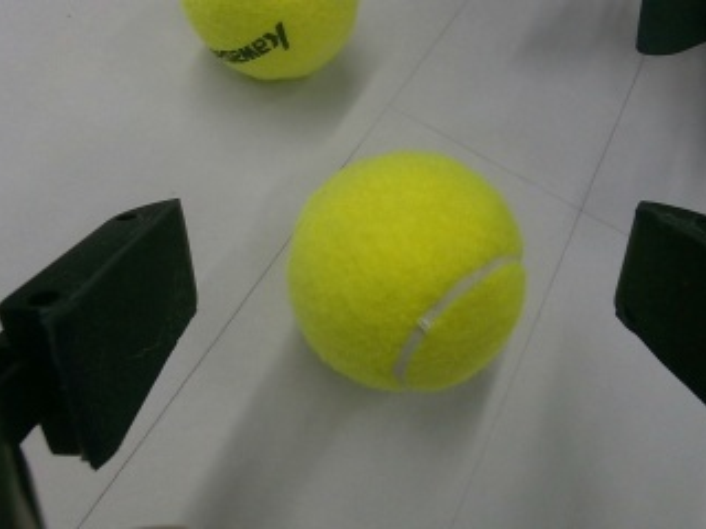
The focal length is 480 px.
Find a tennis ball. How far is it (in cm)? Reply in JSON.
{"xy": [404, 272], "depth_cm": 10.8}
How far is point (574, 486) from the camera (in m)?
0.153
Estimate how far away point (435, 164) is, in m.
0.122
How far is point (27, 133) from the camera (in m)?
0.175
